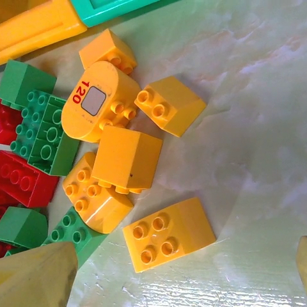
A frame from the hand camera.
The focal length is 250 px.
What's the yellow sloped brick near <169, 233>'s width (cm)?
3.1 cm
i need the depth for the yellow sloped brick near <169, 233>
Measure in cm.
15.8 cm
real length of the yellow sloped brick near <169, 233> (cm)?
6.0 cm
